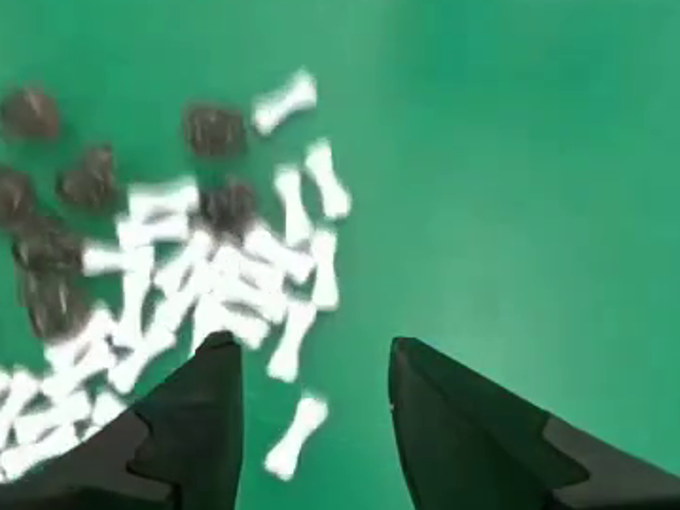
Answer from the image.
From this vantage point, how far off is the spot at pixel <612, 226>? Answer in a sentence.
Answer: From the lens, the spot at pixel <612, 226> is about 212 mm away.
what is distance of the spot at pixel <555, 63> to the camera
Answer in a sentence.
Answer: By my estimate, the spot at pixel <555, 63> is 226 mm from the camera.
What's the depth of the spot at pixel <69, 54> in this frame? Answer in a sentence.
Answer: The scene depth at the spot at pixel <69, 54> is 212 mm.
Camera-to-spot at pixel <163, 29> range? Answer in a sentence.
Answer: The photo places the spot at pixel <163, 29> at a depth of 217 mm.
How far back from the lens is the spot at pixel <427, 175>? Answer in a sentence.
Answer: The photo places the spot at pixel <427, 175> at a depth of 211 mm.
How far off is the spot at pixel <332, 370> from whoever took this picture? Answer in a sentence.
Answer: In camera coordinates, the spot at pixel <332, 370> has a depth of 191 mm.
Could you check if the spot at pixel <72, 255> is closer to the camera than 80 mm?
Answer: no
